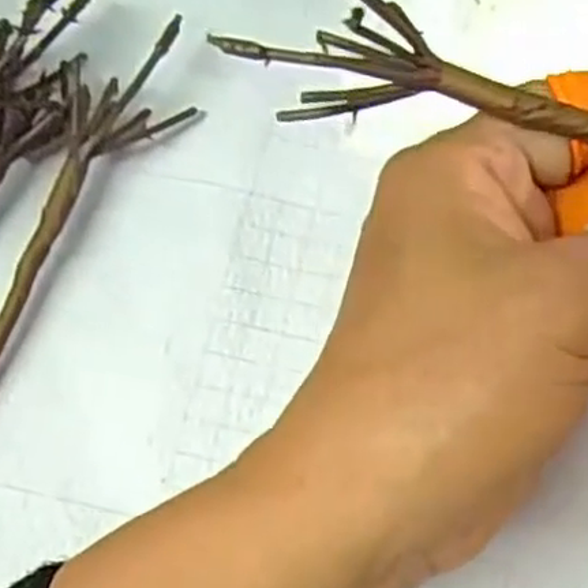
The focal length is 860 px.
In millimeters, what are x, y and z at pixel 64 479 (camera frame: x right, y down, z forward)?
(-64, 53, 255)

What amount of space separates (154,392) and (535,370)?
13.6 cm

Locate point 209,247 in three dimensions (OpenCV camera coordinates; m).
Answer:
(-0.024, -0.013, 0.264)

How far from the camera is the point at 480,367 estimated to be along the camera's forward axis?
151 mm

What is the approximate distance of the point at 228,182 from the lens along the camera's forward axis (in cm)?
27.0

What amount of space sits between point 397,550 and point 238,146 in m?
0.150

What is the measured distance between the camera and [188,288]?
0.854 ft

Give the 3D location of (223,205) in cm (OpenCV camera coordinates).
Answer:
(-2.0, -2.6, 26.8)

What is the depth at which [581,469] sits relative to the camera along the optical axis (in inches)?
9.26

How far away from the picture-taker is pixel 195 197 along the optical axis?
269 mm

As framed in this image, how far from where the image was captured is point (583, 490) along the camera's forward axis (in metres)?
0.233

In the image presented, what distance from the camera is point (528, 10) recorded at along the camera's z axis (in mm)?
279

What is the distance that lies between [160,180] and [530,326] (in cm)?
15.2

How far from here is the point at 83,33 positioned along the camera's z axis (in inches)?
11.32

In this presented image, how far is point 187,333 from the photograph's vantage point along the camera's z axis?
258mm

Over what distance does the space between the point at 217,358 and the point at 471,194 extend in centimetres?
11.0

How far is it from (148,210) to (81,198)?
19 mm
